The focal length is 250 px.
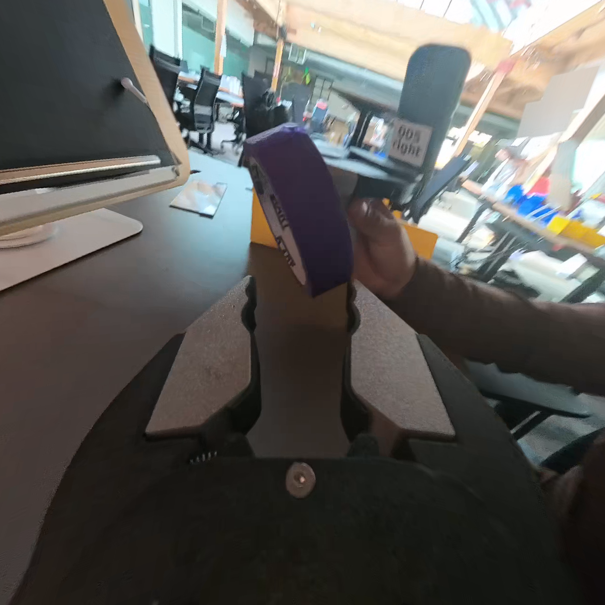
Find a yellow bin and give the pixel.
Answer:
(419, 242)

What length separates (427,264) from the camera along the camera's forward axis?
291mm

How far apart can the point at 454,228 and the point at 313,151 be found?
5.250 metres

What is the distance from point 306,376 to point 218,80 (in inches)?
165.10

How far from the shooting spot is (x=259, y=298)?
30.6 centimetres

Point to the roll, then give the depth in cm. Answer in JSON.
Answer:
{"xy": [304, 209], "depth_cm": 11.0}

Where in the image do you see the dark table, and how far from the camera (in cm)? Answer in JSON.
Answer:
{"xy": [131, 327], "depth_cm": 22.5}

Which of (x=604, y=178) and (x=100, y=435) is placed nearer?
(x=100, y=435)

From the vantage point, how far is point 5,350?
181 mm

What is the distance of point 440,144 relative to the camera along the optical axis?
0.726 feet

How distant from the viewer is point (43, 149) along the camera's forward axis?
19.1cm

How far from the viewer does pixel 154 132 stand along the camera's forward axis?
0.294 metres

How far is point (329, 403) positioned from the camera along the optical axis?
22.0cm

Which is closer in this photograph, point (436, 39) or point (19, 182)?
point (19, 182)

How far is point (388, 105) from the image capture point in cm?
220.6

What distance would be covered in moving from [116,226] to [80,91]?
151 millimetres

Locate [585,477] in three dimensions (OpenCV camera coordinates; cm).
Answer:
(30.6, 18.9, 27.5)

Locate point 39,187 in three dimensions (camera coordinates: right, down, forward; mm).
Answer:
(-194, -85, 188)

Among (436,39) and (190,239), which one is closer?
(190,239)

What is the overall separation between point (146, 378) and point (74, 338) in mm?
185
